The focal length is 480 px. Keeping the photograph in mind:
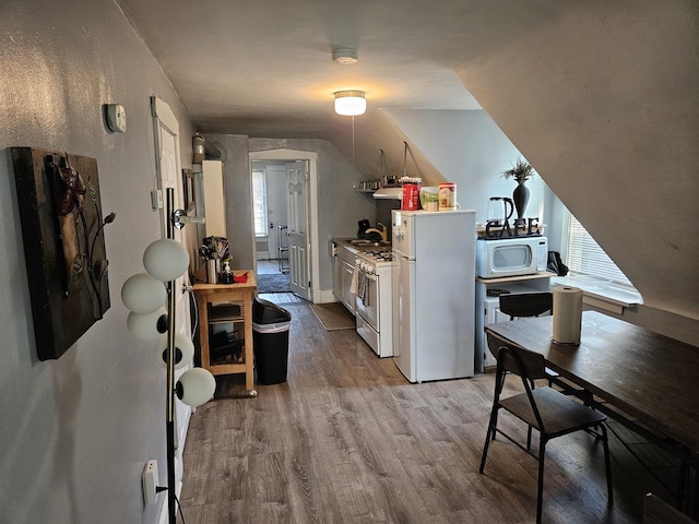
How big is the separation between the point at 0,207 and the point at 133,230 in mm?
1018

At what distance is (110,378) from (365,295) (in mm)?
3244

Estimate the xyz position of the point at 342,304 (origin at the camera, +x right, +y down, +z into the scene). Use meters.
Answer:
(-0.09, 0.55, 6.31)

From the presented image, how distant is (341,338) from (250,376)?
149 centimetres

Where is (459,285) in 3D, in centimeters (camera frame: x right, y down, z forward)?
(87, 19, 381)

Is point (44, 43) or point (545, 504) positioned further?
point (545, 504)

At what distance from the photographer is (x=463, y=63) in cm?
257

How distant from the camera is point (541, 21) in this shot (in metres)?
1.88

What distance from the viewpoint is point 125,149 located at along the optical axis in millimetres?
1719

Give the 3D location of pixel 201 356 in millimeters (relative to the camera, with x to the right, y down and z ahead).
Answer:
(-1110, 709, 3600)

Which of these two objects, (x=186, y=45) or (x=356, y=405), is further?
(x=356, y=405)

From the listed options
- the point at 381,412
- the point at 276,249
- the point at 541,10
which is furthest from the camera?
the point at 276,249

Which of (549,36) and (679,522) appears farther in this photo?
(549,36)

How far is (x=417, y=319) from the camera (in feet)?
12.4

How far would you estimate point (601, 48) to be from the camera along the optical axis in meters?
1.81

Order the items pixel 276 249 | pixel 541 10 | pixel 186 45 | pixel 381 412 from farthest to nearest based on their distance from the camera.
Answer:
pixel 276 249, pixel 381 412, pixel 186 45, pixel 541 10

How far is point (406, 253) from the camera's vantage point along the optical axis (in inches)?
148

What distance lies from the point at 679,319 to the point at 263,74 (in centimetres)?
282

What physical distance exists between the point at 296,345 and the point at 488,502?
2.73 meters

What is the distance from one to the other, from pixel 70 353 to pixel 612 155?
226 centimetres

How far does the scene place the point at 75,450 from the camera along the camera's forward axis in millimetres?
1100

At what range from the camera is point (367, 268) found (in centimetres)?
454

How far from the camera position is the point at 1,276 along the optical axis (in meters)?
0.78
